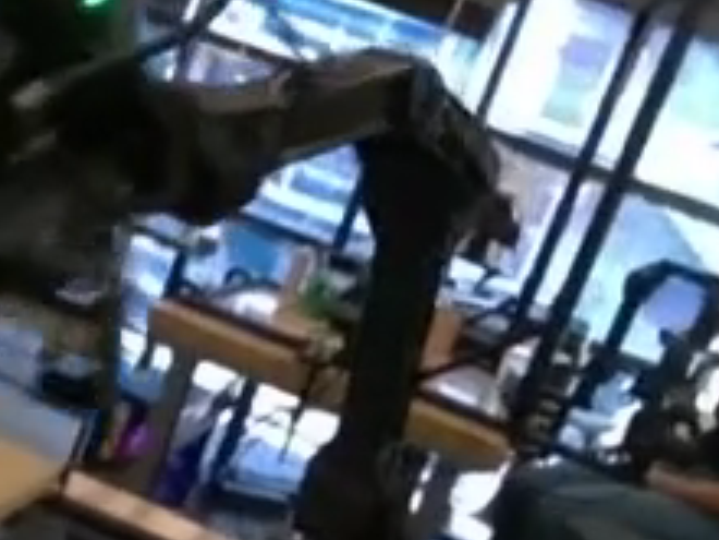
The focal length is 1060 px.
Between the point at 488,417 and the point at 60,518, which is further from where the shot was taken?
The point at 488,417
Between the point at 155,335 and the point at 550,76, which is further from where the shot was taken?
The point at 550,76
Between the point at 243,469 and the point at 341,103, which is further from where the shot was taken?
The point at 243,469
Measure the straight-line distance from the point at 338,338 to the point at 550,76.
2.91 metres
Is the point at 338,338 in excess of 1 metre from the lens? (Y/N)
Y
